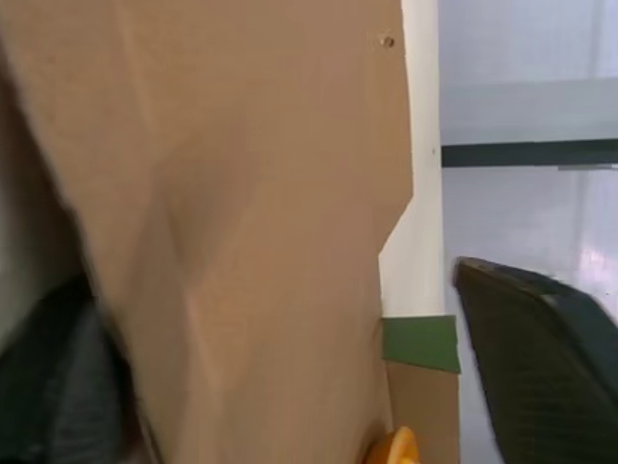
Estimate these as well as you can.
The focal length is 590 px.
**Is pixel (14,30) farther from the camera than pixel (219,345)? Answer in JSON.**
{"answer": false}

**For this image, determine the depth of pixel (416,368). Use m. No need to be exact. Answer in JSON.**
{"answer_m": 0.37}

**Is pixel (165,9) nearer the camera than pixel (50,154), or is it the reverse? Answer in JSON.**
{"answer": "pixel (50,154)"}

**Give me the depth of pixel (599,397). Use m. No need to be exact. Answer in JSON.**
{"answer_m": 0.07}

**For this image, determine the depth of pixel (582,29). Use m. No need to be exact. Answer in JSON.**
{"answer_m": 0.86}

**Not the pixel distance, the real one: how far is pixel (219,345) from pixel (416,368) (m)? No need to be exact. Answer in JSON.**
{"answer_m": 0.27}

**distance pixel (582,29) and pixel (599,397)
Use m. No need to be exact. Answer in JSON.**
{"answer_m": 0.91}

**Give me the direct distance from pixel (165,9) to pixel (50,154). Use m. No need to be exact. Answer in JSON.**
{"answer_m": 0.04}

